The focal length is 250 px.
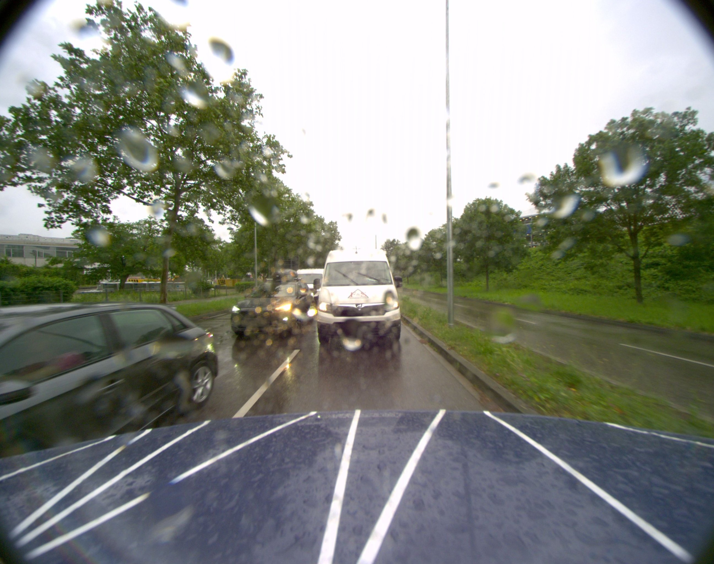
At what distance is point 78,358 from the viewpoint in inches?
76.3

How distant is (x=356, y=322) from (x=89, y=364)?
4042mm

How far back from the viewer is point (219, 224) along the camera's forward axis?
15.8 m

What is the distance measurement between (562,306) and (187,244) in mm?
20674

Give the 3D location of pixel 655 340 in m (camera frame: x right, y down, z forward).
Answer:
(9.95, 1.87, 8.39)

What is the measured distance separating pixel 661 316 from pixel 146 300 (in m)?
31.1

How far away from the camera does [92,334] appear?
2176 mm

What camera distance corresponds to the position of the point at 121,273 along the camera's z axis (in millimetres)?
24984

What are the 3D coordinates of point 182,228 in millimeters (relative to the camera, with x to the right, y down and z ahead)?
(-10136, -3264, 14456)

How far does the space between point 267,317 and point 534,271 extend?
3259 centimetres

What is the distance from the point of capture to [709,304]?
11.6 m

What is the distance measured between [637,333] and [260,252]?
26.6 m

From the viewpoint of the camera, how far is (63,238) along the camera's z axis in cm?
5917

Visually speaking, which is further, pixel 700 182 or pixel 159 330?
pixel 700 182

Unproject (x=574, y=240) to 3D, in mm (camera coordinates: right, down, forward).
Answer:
(10233, -2088, 11884)

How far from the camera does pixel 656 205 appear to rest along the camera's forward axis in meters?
11.9

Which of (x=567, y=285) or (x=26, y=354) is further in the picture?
(x=567, y=285)

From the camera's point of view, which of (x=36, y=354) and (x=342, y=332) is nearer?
(x=36, y=354)

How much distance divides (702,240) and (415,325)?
1118 centimetres

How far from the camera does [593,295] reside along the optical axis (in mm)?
17347

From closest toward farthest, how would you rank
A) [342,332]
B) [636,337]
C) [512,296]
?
[342,332] < [636,337] < [512,296]

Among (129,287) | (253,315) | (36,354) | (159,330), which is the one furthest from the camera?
(129,287)

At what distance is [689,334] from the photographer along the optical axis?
24.8ft
